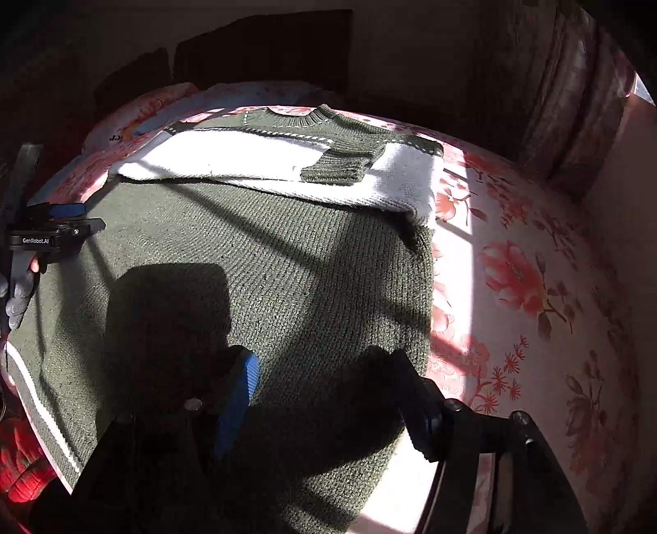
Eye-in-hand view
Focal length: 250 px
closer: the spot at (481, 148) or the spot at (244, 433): the spot at (244, 433)
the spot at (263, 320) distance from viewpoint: 5.0 inches
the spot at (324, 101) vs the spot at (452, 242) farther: the spot at (324, 101)
